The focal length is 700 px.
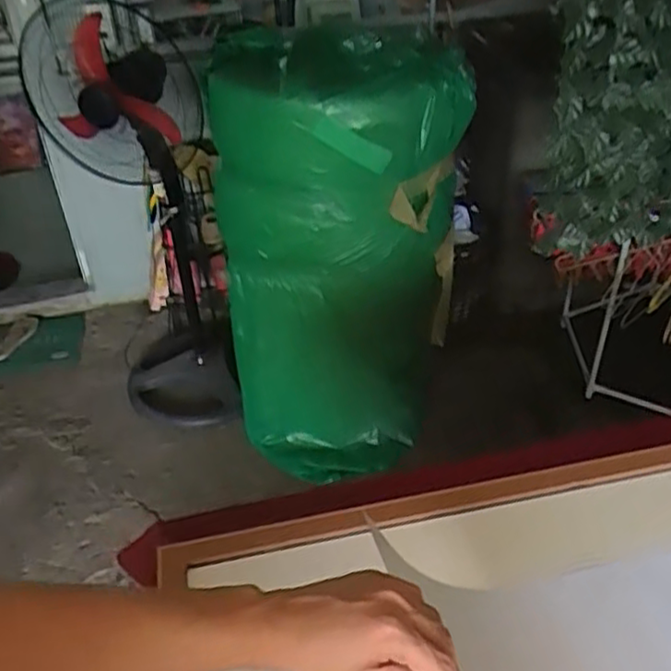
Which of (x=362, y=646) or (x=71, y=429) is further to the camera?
(x=71, y=429)

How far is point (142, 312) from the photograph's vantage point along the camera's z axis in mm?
2485

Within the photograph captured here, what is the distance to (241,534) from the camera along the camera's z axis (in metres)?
0.762

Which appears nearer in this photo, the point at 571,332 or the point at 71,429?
the point at 71,429

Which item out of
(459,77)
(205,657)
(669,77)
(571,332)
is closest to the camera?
(205,657)

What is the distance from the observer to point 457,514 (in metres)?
0.792

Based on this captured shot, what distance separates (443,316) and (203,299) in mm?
1059

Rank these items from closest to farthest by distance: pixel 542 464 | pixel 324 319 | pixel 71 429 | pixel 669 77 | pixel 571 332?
pixel 542 464, pixel 669 77, pixel 324 319, pixel 71 429, pixel 571 332

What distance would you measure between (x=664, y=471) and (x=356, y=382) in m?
0.966

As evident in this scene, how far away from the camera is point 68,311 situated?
2503 millimetres

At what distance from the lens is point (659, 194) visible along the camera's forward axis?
1.227 meters

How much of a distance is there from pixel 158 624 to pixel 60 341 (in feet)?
7.266

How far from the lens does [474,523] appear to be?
2.613 feet

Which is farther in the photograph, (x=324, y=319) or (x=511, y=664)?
(x=324, y=319)

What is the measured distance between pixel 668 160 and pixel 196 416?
135.4 cm

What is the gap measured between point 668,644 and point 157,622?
482 mm

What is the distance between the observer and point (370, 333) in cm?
164.0

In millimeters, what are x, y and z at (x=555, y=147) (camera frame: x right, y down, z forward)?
(365, -313, 1158)

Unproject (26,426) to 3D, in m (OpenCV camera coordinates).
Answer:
(-0.910, 0.267, 2.054)

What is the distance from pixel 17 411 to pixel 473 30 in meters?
1.929

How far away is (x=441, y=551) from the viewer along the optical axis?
80.7 centimetres

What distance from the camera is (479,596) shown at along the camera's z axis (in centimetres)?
67.9

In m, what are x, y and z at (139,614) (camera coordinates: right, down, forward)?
(-0.118, 0.168, 0.420)
